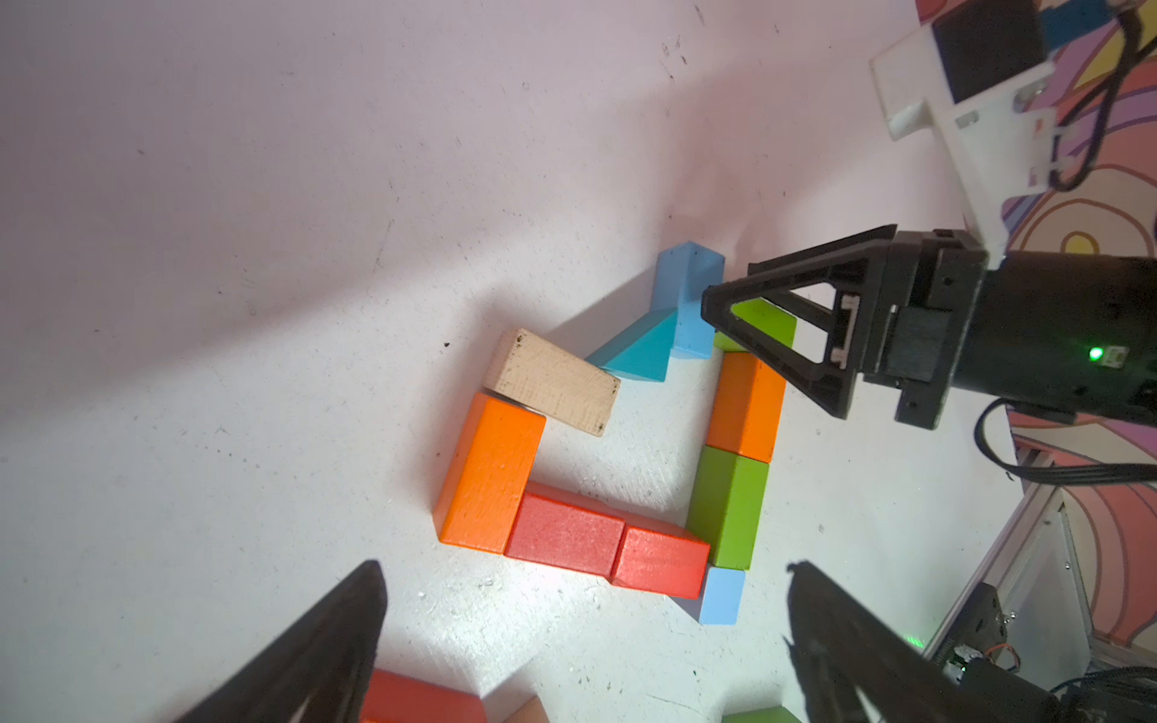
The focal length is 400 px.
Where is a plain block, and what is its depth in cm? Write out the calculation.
Pixel: (540, 375)
Endpoints: (540, 412), (567, 352)
Apparent size = √((567 − 540)² + (412 − 352)²) = 66 px
Real size ≈ 2.9 cm
Depth = focal length × real size / apparent size = 400 × 2.9 / 66 = 17.6 cm
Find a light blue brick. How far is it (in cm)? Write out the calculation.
Pixel: (689, 269)
Endpoints: (677, 356), (694, 242)
Apparent size = √((694 − 677)² + (356 − 242)²) = 115 px
Real size ≈ 6.0 cm
Depth = focal length × real size / apparent size = 400 × 6.0 / 115 = 20.9 cm
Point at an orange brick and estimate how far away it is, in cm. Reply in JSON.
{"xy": [749, 395], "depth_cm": 24.4}
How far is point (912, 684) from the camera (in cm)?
6.1
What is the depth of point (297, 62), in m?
0.170
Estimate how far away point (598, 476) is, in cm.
23.1
